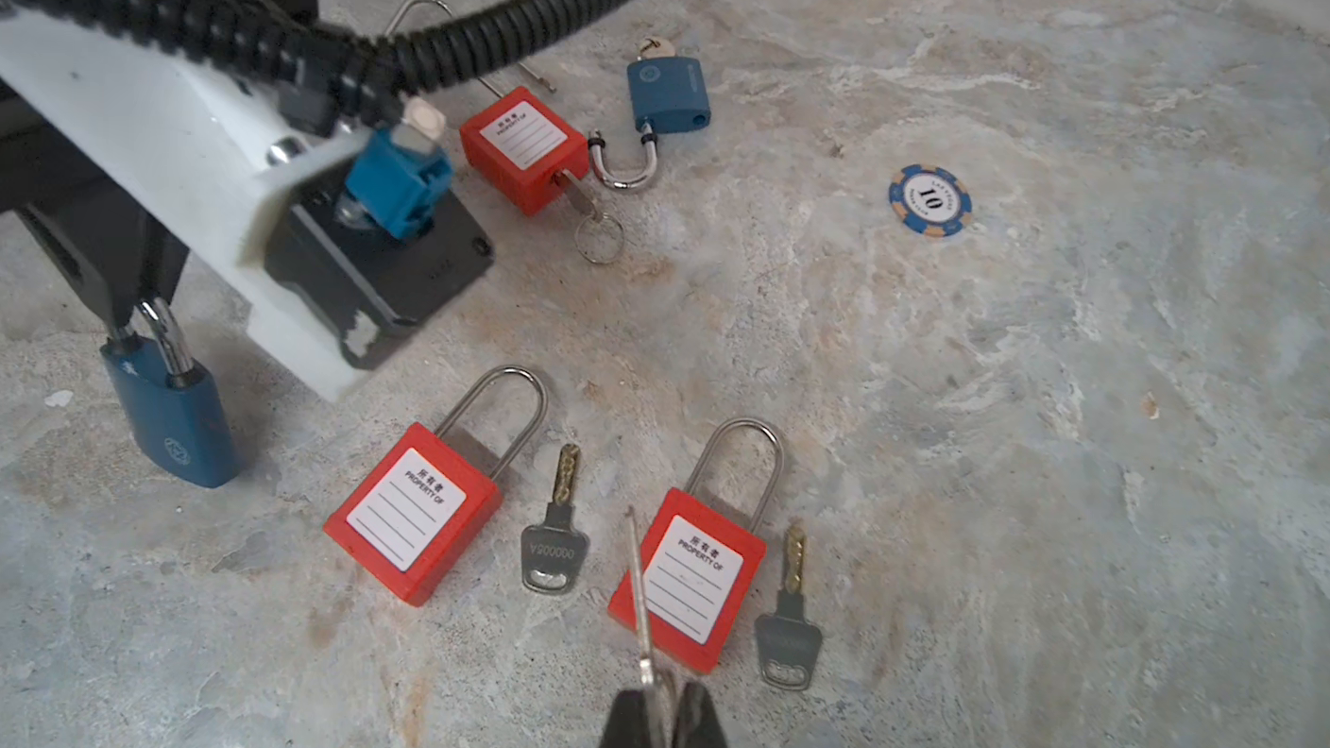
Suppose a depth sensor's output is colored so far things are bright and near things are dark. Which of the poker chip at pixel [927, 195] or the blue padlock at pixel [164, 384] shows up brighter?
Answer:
The poker chip.
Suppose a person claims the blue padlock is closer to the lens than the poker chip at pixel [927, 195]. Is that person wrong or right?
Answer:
Right.
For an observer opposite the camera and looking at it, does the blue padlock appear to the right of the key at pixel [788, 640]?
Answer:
Yes.
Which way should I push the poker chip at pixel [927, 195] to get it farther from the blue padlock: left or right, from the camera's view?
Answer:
Right.
